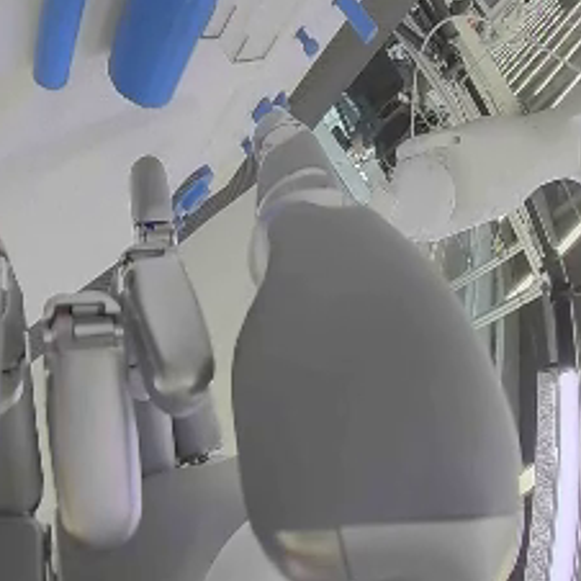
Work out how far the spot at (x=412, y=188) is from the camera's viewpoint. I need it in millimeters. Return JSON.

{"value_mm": 435}

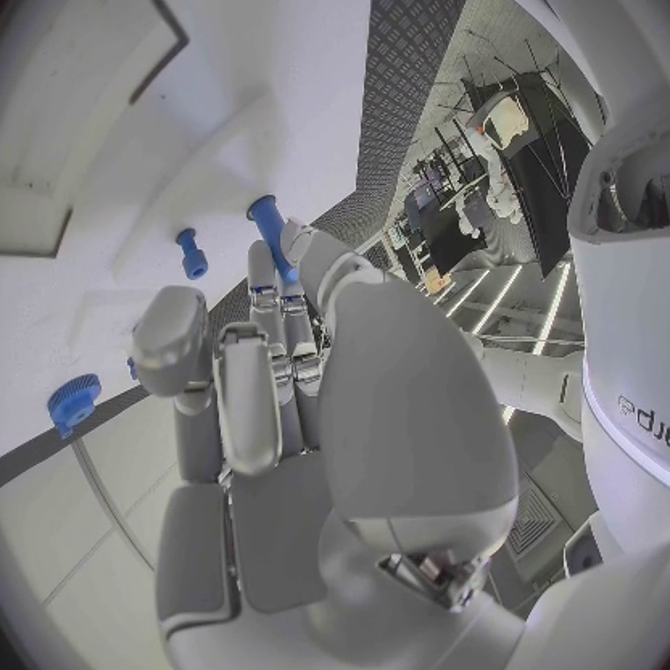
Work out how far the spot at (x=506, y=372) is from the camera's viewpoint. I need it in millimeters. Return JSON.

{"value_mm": 325}

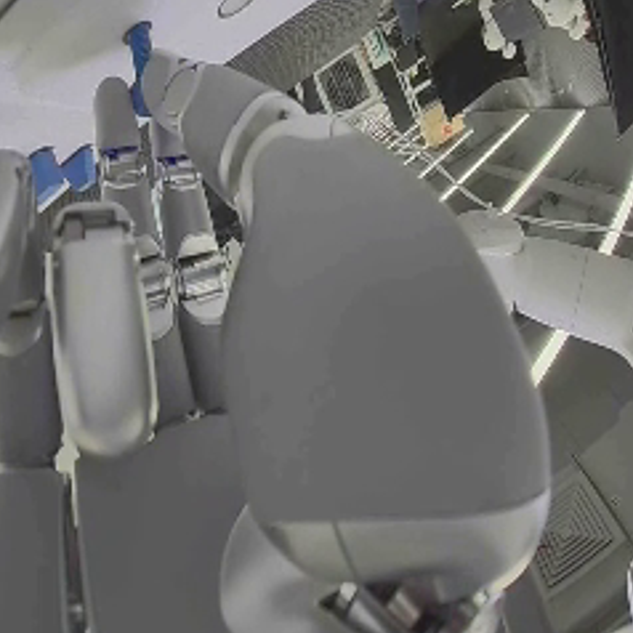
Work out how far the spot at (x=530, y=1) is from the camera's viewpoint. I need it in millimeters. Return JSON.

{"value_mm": 1529}

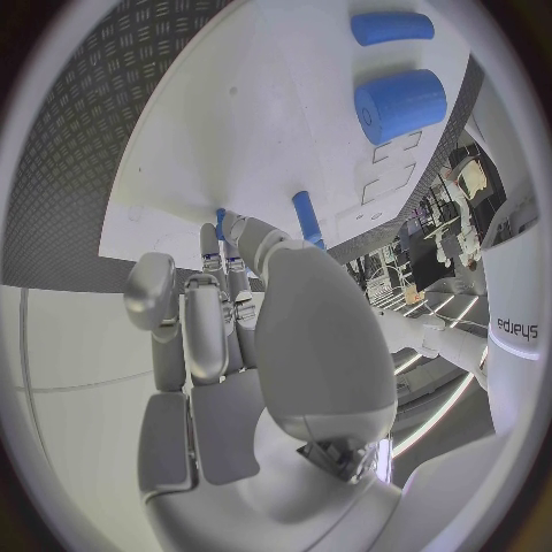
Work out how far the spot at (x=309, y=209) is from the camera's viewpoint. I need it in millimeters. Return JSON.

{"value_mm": 128}

